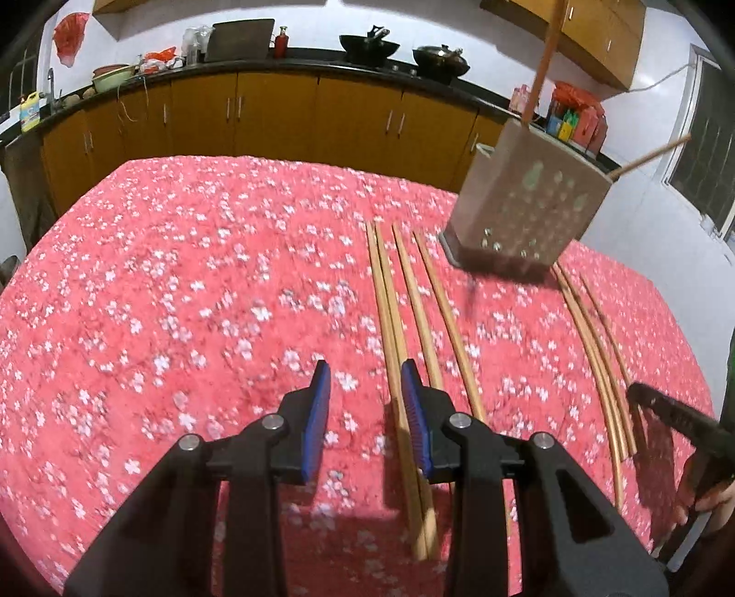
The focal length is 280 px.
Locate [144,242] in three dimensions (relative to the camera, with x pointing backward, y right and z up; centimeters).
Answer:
(-19.1, -19.8, 5.1)

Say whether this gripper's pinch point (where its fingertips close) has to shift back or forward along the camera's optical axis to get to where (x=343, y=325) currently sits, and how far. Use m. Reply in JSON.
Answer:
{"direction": "forward", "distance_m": 0.052}

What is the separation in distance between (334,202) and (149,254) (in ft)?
0.63

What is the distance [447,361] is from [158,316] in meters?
0.20

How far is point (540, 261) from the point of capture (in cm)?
25.5

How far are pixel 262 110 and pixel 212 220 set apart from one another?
1.17m

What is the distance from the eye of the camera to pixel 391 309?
0.20m

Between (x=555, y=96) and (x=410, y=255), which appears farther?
(x=555, y=96)

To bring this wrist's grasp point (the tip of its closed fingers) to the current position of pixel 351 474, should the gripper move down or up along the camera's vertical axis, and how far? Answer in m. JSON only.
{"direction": "down", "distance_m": 0.051}

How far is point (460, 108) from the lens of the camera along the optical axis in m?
1.05

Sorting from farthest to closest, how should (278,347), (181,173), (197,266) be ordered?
(181,173), (197,266), (278,347)

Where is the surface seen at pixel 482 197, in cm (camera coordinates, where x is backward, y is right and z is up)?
(-20.7, 9.5, 8.3)

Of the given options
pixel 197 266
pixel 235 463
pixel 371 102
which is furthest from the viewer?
pixel 371 102

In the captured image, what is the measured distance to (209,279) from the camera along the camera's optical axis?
7.16 inches

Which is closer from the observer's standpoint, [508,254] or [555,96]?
[508,254]

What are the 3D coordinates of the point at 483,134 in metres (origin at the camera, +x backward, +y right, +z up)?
(-1.147, 0.581, 0.822)

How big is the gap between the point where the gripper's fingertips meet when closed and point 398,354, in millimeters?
46

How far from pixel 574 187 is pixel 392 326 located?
0.663 ft

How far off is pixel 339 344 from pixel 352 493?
0.09m

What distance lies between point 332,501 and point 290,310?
12.0cm

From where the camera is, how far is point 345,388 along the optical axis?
0.501 feet

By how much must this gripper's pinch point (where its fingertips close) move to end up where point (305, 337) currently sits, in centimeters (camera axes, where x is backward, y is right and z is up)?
(-3.9, -3.7, 1.2)

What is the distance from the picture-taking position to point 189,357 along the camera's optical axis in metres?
0.14

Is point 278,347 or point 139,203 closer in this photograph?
point 278,347

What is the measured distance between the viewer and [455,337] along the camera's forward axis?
190 mm

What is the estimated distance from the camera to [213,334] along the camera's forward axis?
154 mm

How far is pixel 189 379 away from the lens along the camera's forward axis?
131mm
